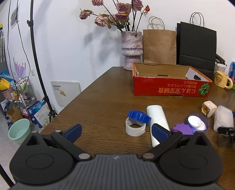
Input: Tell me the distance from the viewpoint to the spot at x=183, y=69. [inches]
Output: Somewhere near 19.9 in.
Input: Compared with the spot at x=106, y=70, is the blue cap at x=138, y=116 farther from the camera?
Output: no
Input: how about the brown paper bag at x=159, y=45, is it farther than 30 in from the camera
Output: no
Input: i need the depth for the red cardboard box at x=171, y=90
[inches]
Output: 13.8 in.
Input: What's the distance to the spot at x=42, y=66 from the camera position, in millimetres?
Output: Somewhere near 1016 mm.
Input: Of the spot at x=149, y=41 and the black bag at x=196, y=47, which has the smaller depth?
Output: The nearer one is the black bag at x=196, y=47.
